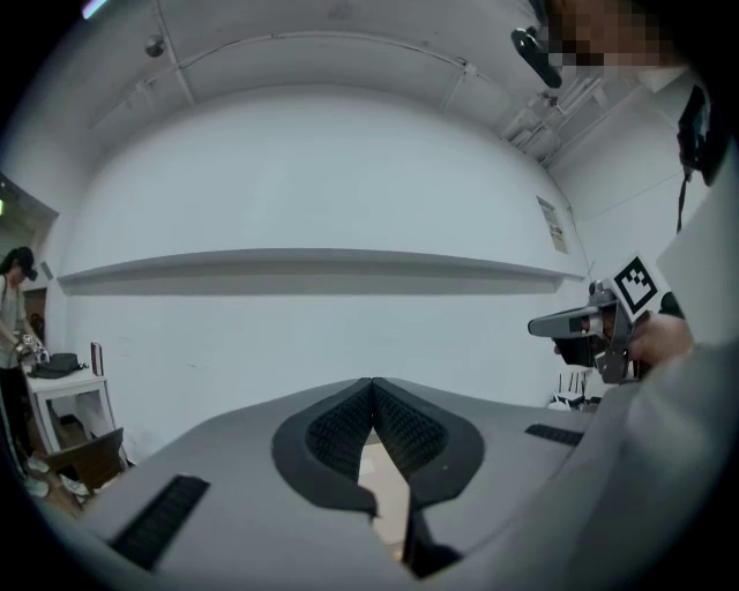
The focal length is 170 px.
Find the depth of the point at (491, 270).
1013 mm.
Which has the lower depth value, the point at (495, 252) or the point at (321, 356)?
The point at (321, 356).
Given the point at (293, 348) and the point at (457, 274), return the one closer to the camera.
The point at (293, 348).
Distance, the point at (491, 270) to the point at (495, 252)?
197 mm.
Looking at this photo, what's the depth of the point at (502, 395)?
894 mm.
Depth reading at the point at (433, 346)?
853 mm.
